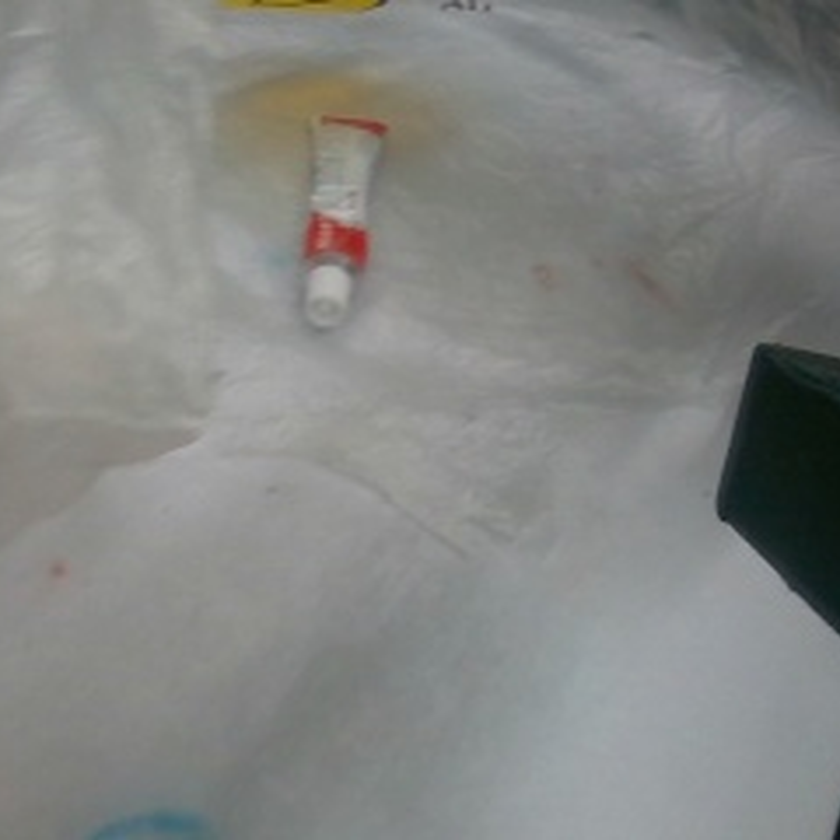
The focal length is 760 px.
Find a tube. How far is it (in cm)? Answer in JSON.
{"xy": [348, 134], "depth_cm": 31.6}
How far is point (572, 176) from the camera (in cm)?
34.4
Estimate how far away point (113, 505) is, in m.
0.21
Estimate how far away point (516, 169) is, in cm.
34.0
